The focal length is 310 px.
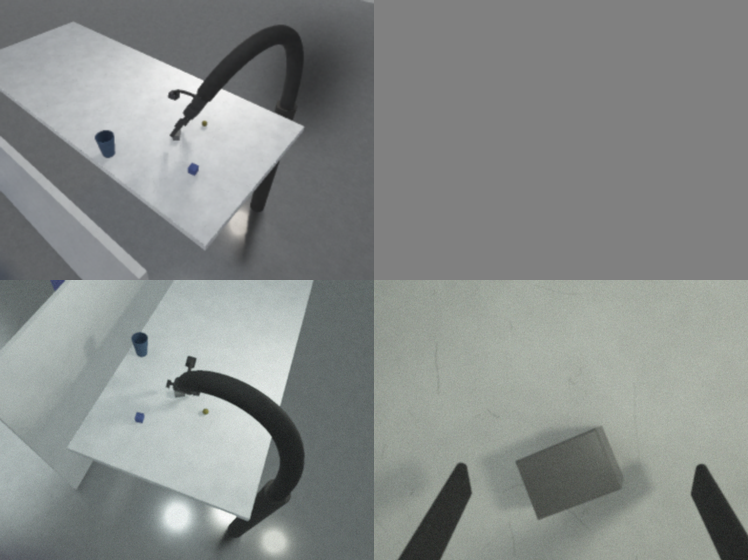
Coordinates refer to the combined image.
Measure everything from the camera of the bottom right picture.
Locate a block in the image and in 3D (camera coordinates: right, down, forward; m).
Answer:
[570, 472], at (0.005, 0.024, 0.139)

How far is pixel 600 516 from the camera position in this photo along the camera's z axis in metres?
0.162

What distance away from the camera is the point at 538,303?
0.168 m

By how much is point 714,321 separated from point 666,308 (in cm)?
2.4

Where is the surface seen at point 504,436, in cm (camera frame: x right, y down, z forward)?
(-3.1, 0.9, 17.4)

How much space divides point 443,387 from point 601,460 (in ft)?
0.344

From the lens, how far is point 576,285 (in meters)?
0.163

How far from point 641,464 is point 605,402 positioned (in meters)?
0.037

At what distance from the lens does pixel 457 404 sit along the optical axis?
181 millimetres

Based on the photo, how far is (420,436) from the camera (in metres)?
0.187

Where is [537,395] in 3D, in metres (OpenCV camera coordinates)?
(-0.013, -0.013, 0.169)

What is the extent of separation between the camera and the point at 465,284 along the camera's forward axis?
0.585 feet

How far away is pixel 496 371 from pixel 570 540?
0.101 metres

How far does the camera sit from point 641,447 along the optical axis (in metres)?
0.156

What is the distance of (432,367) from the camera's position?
18.4 centimetres
